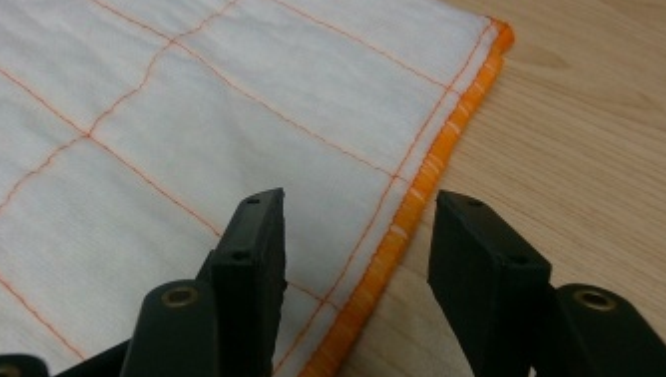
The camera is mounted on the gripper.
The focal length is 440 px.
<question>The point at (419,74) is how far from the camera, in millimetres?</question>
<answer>about 164 mm</answer>
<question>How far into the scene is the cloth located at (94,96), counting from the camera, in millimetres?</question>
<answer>about 142 mm</answer>
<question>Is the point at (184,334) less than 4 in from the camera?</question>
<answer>yep</answer>
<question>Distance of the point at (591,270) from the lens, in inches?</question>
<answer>about 5.1 in</answer>
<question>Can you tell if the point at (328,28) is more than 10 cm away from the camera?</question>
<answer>yep</answer>
